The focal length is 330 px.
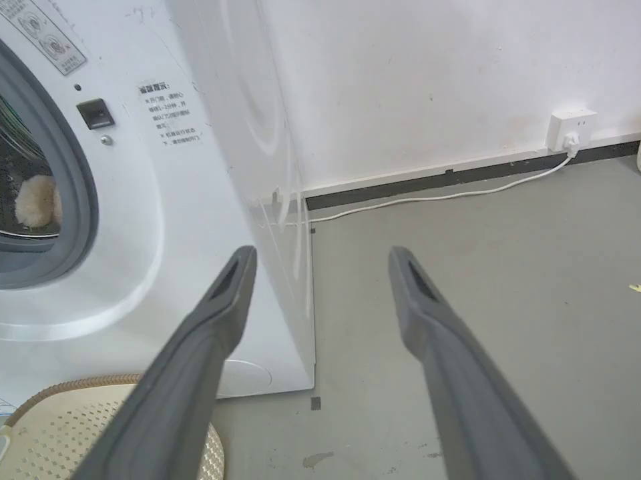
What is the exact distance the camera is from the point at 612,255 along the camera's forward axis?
2.107 feet

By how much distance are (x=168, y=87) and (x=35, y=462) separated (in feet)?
1.843

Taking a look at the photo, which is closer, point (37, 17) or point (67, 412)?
point (37, 17)

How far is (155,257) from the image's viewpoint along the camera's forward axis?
13.51 inches

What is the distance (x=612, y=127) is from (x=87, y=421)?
1308mm

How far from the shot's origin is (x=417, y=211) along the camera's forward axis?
0.857 meters

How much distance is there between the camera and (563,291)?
0.606 m

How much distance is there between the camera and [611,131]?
32.96 inches

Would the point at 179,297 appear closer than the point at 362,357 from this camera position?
Yes

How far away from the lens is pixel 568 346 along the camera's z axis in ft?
1.729

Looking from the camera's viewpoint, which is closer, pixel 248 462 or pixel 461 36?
pixel 248 462

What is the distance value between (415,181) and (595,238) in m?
0.411

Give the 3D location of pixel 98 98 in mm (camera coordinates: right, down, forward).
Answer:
(-175, -112, 249)

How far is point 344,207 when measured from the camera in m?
0.929

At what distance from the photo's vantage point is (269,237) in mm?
371

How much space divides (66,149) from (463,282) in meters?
0.663

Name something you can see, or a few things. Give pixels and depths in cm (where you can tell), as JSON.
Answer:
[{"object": "wall socket", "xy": [569, 126], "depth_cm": 79.5}, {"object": "white cable", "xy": [437, 197]}, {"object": "door ring", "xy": [79, 197]}]

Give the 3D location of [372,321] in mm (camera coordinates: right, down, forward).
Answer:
(101, 158, 635)
